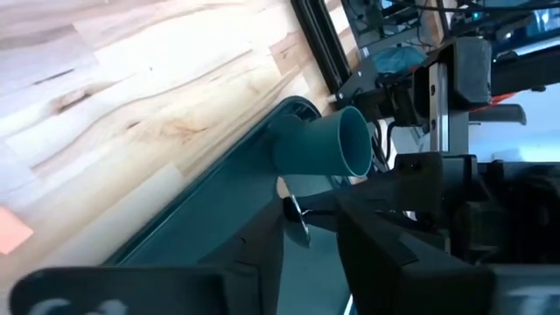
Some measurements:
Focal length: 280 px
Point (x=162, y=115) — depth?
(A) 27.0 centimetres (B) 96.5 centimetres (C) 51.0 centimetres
(A) 27.0 centimetres
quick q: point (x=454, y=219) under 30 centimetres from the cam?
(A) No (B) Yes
(B) Yes
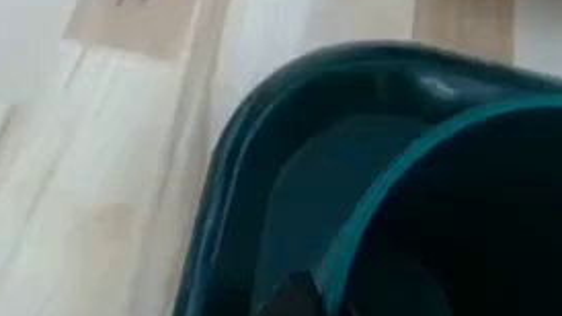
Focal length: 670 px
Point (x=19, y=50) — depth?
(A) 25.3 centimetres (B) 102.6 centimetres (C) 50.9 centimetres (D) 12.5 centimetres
(A) 25.3 centimetres
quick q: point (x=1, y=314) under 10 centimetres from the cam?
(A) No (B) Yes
(A) No
